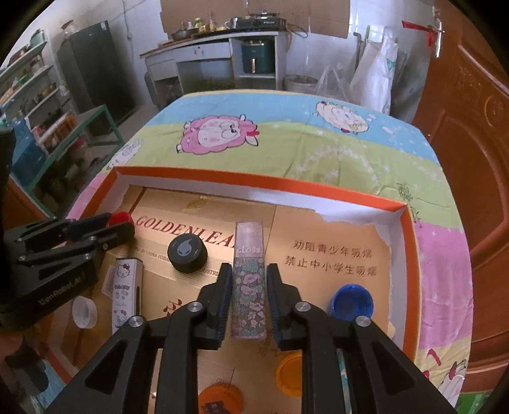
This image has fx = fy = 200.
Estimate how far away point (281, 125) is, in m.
0.25
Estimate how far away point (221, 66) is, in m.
1.32
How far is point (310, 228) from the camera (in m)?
0.15
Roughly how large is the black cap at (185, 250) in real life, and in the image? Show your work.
Physical span ≈ 3.0 cm
Opposite edges: (178, 235), (196, 271)
Span in pixels = √((196 − 178)² + (271 − 235)²) = 40 px
